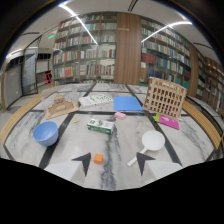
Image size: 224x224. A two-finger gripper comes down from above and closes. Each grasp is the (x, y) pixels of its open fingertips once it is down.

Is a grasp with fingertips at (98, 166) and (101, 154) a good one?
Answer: Yes

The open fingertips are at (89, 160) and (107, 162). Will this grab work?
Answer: Yes

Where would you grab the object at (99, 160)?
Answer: [[92, 159], [105, 160]]

